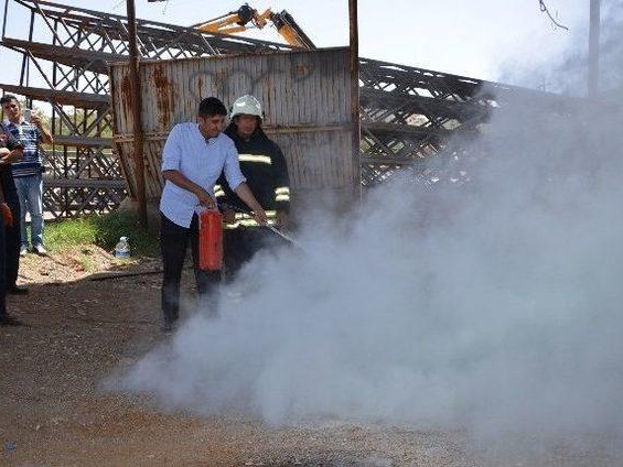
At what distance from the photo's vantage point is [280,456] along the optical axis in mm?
3073

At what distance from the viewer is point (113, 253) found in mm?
9367

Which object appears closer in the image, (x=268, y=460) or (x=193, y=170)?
(x=268, y=460)

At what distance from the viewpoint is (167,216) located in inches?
202

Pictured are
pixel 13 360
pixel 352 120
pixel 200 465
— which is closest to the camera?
pixel 200 465

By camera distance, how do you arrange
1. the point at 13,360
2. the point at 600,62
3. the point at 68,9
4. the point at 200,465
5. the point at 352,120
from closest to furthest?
1. the point at 200,465
2. the point at 600,62
3. the point at 13,360
4. the point at 352,120
5. the point at 68,9

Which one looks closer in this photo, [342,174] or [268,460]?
[268,460]

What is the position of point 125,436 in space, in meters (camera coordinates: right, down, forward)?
(-0.92, 1.00, 3.38)

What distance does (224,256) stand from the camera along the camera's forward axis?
544 cm

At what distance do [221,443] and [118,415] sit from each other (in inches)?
28.8

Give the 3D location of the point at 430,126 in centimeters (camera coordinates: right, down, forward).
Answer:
(228, -206, 1314)

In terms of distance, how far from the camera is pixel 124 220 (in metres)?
9.84

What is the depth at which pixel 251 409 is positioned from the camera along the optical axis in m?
3.66

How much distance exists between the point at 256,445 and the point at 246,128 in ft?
9.23

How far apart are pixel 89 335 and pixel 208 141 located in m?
1.80

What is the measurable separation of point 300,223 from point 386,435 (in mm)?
4750

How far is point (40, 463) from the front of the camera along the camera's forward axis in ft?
10.2

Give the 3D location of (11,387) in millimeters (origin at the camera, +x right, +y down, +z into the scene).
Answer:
(-1796, 921, 4127)

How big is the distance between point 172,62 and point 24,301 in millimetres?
4300

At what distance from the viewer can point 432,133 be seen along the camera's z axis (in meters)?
12.9

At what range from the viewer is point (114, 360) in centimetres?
473

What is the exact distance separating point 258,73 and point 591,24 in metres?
6.02

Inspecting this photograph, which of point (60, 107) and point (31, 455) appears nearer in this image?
point (31, 455)
